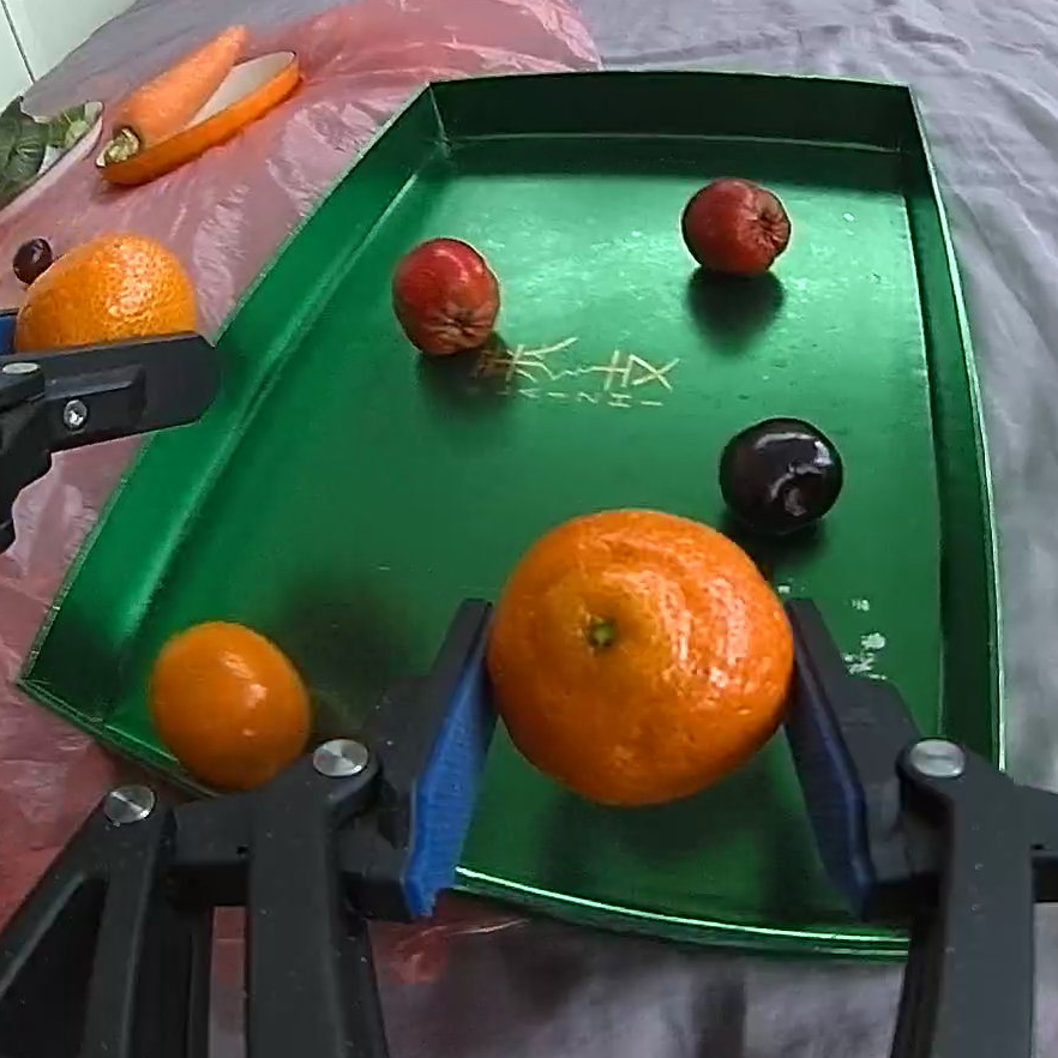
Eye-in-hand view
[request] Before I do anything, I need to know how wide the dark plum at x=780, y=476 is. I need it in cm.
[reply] Close to 2.9 centimeters.
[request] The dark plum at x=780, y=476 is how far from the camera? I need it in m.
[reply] Depth: 0.165 meters.
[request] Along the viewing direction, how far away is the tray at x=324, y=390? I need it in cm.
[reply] 22.6 centimeters, roughly.
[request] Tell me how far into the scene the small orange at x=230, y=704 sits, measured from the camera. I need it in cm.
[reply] 12.9 centimeters or so.
